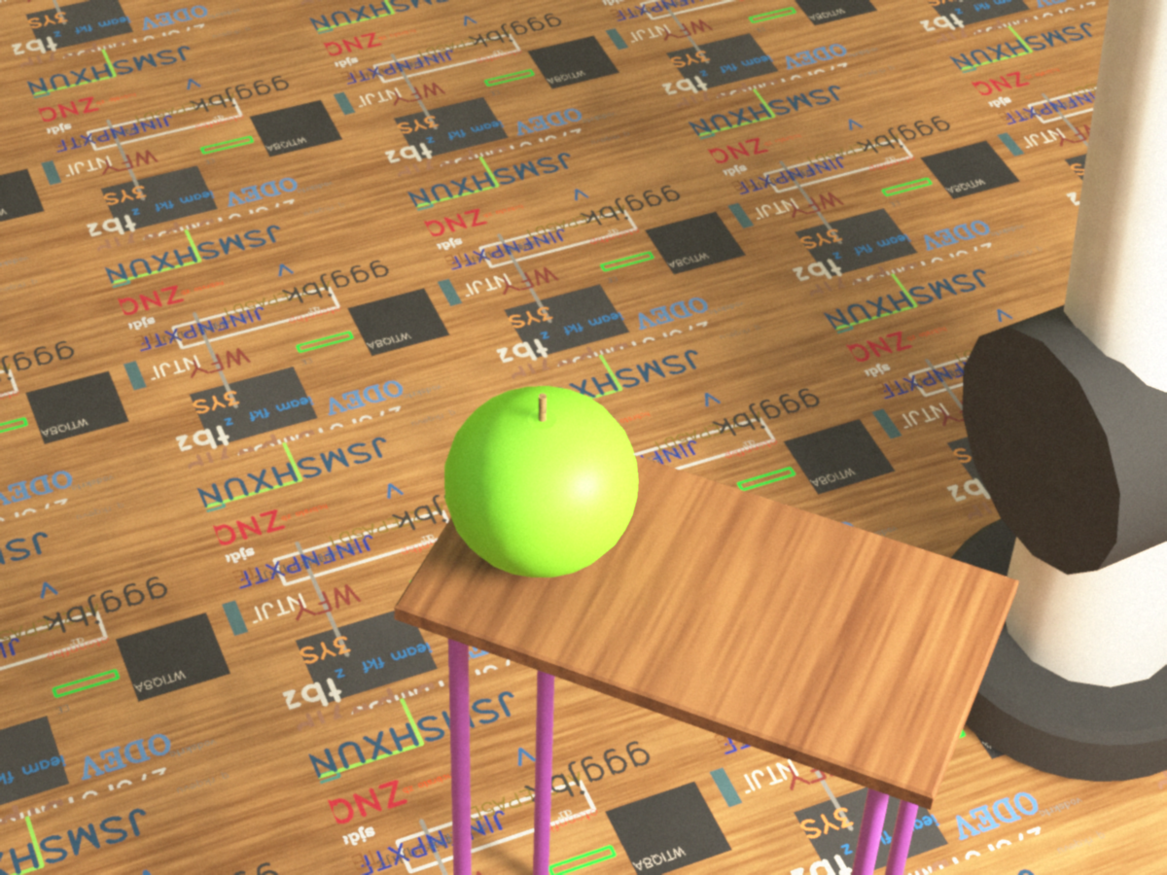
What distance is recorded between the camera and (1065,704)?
1026 millimetres

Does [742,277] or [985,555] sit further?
[742,277]

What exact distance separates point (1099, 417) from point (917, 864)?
8.90 inches

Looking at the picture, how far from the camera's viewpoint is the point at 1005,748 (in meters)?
1.042

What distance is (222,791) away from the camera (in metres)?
1.025

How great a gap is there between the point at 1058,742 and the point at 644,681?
34.5cm

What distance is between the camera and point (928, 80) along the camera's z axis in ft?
4.540

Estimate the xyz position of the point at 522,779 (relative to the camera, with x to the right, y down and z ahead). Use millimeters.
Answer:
(-27, 149, 1034)

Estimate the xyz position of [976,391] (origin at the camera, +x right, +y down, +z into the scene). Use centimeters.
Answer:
(16.2, -1.9, 97.3)

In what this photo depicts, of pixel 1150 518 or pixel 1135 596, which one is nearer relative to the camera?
pixel 1150 518

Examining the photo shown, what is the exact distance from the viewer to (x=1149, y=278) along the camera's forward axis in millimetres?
878

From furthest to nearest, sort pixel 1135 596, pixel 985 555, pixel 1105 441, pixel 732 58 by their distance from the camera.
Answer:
1. pixel 732 58
2. pixel 985 555
3. pixel 1135 596
4. pixel 1105 441

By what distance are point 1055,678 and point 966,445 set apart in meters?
0.177

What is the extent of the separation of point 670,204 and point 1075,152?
237 mm

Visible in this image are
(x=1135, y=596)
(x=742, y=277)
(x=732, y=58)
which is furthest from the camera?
(x=732, y=58)

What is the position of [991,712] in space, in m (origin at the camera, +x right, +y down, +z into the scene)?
(0.178, 0.120, 1.035)

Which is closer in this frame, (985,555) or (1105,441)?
(1105,441)

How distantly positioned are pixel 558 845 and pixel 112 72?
587 mm

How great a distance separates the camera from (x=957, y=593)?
76.6cm

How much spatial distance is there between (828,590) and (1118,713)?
30.9cm

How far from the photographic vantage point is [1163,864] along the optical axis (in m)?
1.012

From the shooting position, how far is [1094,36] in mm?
1418

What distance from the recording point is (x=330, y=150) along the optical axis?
52.17 inches
